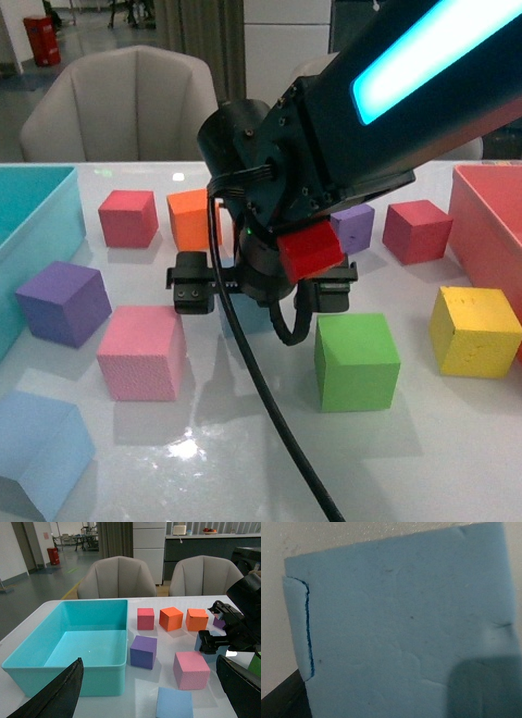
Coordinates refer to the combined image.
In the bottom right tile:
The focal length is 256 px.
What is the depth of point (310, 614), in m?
0.068
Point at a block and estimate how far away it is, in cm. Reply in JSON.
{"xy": [405, 644], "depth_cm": 6.4}
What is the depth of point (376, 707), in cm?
6.5
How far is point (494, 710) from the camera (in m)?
0.063
